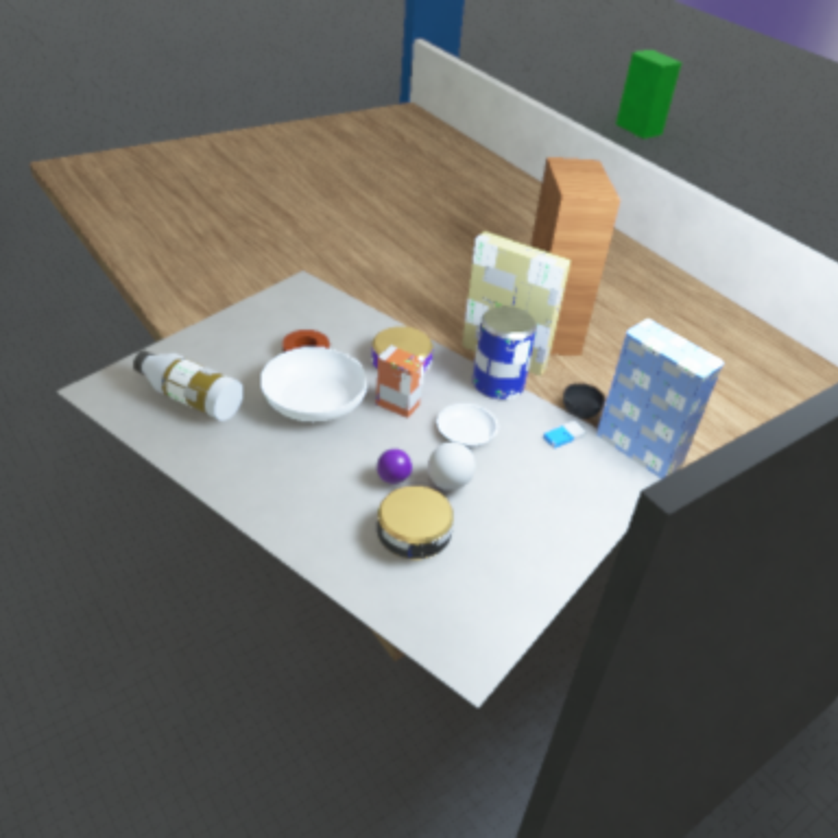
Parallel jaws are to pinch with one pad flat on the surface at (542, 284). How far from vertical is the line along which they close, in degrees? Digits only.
90
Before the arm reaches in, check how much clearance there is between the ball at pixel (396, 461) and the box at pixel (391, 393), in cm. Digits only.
9.1
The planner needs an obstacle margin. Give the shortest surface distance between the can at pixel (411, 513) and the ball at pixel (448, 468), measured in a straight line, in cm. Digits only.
2.0
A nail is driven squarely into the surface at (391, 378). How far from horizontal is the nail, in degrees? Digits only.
0
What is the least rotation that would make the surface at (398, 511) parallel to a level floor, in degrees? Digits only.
0
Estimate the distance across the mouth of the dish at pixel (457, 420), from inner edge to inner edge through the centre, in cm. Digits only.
7.3
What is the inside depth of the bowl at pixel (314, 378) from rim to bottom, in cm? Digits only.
3.2
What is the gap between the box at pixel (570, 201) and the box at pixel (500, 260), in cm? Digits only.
1.8
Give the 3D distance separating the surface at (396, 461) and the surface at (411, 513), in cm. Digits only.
7.9
